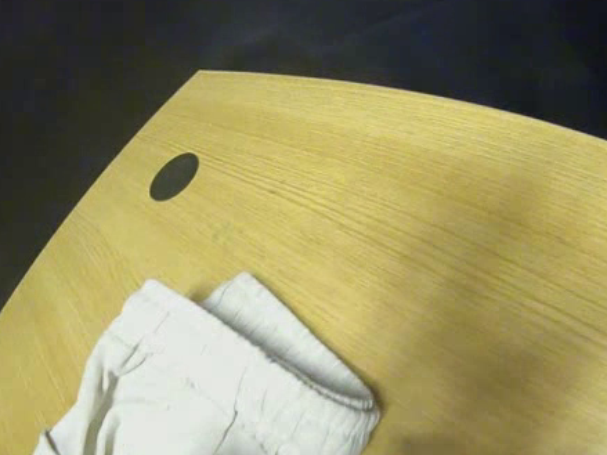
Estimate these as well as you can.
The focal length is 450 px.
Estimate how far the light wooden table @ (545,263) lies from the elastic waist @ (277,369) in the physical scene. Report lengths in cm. about 13.9 cm
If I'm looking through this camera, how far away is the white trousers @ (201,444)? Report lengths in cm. about 18.9 cm
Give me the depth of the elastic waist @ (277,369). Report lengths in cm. about 19.1 cm
